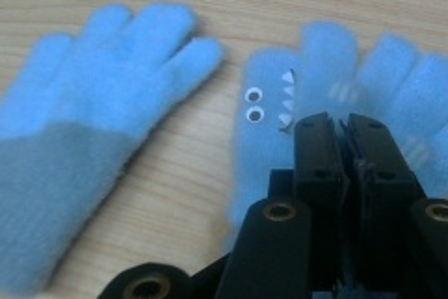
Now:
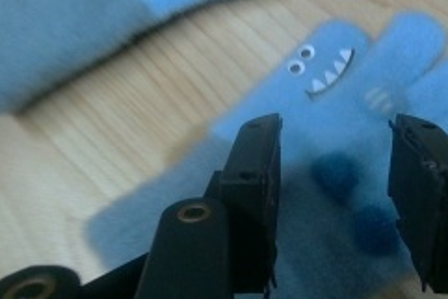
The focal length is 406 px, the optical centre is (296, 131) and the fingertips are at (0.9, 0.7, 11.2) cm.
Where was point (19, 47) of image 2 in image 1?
[23, 224]
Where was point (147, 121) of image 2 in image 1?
[173, 232]
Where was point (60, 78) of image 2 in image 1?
[75, 234]
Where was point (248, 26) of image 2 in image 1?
[216, 113]
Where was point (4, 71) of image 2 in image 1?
[24, 252]
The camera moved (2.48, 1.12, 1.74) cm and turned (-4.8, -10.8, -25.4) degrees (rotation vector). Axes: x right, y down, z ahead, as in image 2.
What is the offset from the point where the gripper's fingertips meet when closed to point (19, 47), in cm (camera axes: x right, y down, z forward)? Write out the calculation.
Same point in image 1: (23, 224)
Lens distortion: small
Without the rotation = (23, 224) rotated by (4.8, 10.8, 25.4) degrees = (117, 86)
Parallax in x = 117 - 19 = 98 px
Pixels from centre = 117 - 296 = -179 px
Depth = (focal length * move right - pixels from centre * move ahead) / parallax = (406 * 2.48 - (-179) * 1.74) / 98 = (1006.88 - (-311.46)) / 98 = 1318.34 / 98 = 13.5 cm
Right of the camera = (x - centre x) * depth / focal length = (19 - 296) * 13.5 / 406 = -9.2 cm
Down from the camera = (y - centre y) * depth / focal length = (47 - 131) * 13.5 / 406 = -2.8 cm
From the fingertips = (right, down, depth) - fingertips = (-9.2, -2.8, 13.5) - (0.9, 0.7, 11.2) = (-10.1, -3.5, 2.3) cm
Between the fingers? no
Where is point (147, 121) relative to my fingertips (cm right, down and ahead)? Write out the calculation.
Same point in image 1: (173, 232)
Lens distortion: small
Without the rotation = (173, 232) rotated by (4.8, 10.8, 25.4) degrees = (230, 151)
Parallax in x = 230 - 147 = 83 px
Pixels from centre = 230 - 296 = -66 px
Depth = (focal length * move right - pixels from centre * move ahead) / parallax = (406 * 2.48 - (-66) * 1.74) / 83 = (1006.88 - (-114.84)) / 83 = 1121.72 / 83 = 13.5 cm
Right of the camera = (x - centre x) * depth / focal length = (147 - 296) * 13.5 / 406 = -5.0 cm
Down from the camera = (y - centre y) * depth / focal length = (121 - 131) * 13.5 / 406 = -0.3 cm
From the fingertips = (right, down, depth) - fingertips = (-5.0, -0.3, 13.5) - (0.9, 0.7, 11.2) = (-5.9, -1.0, 2.3) cm
Between the fingers? no
